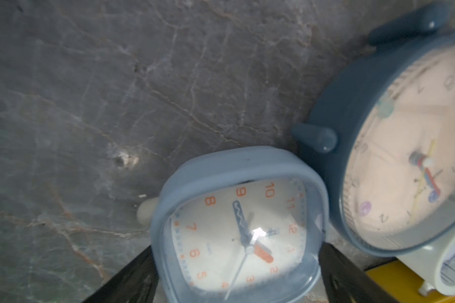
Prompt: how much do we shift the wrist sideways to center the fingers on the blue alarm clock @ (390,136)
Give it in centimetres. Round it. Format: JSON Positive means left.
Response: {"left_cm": -8}

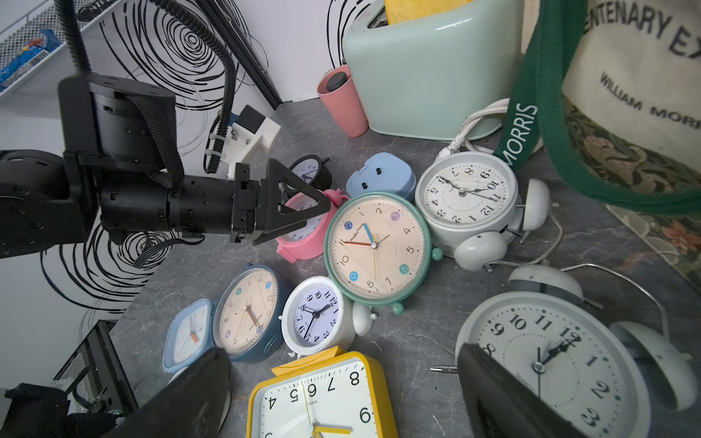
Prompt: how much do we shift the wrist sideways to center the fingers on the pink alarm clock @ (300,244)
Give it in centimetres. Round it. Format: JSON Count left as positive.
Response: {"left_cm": 7}

